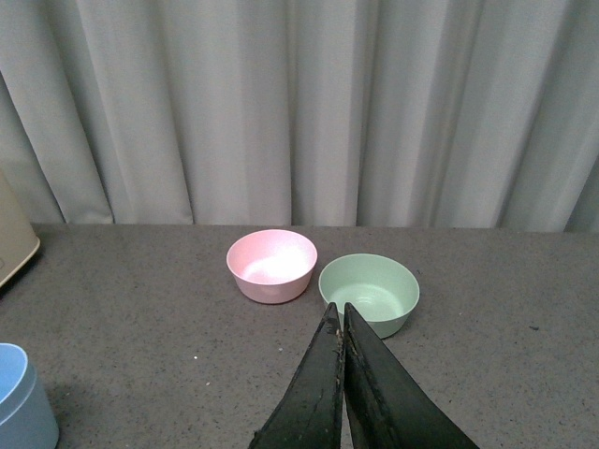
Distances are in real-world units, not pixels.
how far pixel (330, 280) from pixel (331, 75)
No need to be exact.
Answer:
28 cm
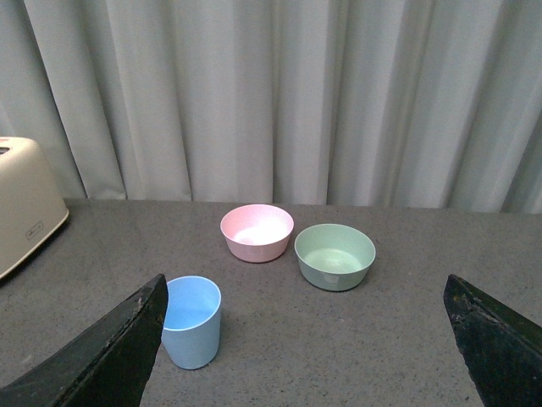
how far pixel (44, 124) from pixel (82, 275)
No need to be exact.
Answer:
31 cm
